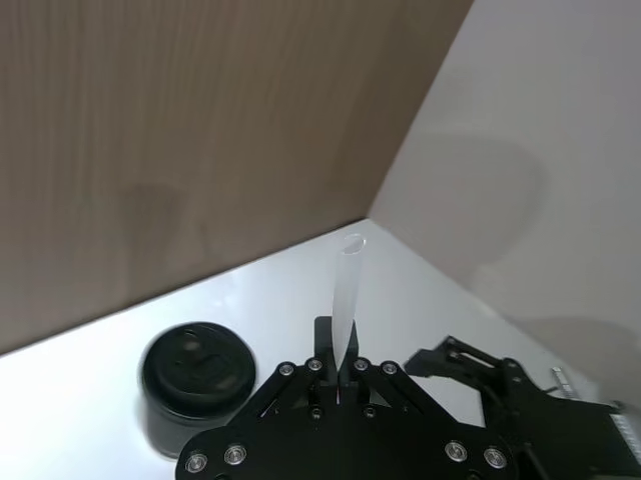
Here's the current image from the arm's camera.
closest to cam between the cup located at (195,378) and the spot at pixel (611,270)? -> The cup located at (195,378) is the nearer one.
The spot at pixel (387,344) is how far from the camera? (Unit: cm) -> The depth is 58 centimetres.
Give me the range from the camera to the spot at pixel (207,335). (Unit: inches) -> Close to 12 inches.
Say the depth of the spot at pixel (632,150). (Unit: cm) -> The depth is 50 centimetres.
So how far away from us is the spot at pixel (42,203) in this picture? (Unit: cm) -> 31 centimetres from the camera.
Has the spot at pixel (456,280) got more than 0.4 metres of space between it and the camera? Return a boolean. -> True
